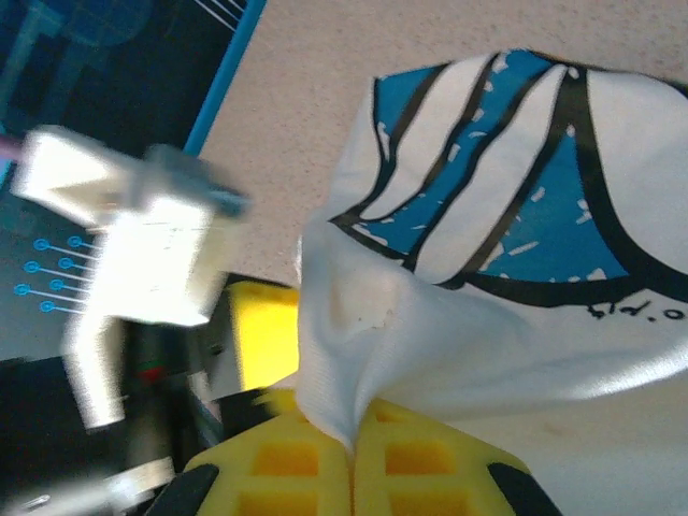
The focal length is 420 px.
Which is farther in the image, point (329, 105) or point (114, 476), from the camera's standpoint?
point (329, 105)

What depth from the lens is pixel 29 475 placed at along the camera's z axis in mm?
120

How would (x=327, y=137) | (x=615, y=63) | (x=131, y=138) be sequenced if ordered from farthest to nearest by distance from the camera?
(x=131, y=138) → (x=327, y=137) → (x=615, y=63)

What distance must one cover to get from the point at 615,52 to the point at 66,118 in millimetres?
665

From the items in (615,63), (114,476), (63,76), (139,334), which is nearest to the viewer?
(114,476)

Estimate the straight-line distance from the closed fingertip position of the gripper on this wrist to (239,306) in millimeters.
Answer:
102

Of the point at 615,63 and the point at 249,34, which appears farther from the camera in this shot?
the point at 249,34

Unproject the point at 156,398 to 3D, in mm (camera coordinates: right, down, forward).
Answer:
(-63, 46, 140)

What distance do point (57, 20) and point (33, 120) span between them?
0.137 metres

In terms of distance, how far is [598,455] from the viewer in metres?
0.181

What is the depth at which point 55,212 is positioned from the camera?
2.027 ft

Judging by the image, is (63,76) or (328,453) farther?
(63,76)

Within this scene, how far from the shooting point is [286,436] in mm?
72

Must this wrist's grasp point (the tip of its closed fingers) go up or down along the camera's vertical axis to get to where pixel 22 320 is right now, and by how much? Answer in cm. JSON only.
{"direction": "down", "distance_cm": 5.4}

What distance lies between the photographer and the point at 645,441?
0.177m

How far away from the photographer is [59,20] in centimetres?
56.3

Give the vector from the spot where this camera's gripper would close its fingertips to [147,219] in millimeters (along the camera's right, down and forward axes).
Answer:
(-52, -45, 13)

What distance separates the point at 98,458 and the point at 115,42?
2.188 feet

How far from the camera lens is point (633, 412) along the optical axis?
18.0 centimetres

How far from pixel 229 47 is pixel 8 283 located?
1.655ft

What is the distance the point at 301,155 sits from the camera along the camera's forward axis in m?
0.472

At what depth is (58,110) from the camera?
0.588 meters

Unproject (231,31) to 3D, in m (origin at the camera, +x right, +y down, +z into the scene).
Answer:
(-0.194, -0.392, 0.710)

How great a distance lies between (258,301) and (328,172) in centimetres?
26.9

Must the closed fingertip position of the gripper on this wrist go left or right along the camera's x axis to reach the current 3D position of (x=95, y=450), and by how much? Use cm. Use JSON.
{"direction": "left", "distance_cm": 7.8}

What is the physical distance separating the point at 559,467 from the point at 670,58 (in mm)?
248

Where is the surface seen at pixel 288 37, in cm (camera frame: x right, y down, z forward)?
(-7.8, -30.9, 57.4)
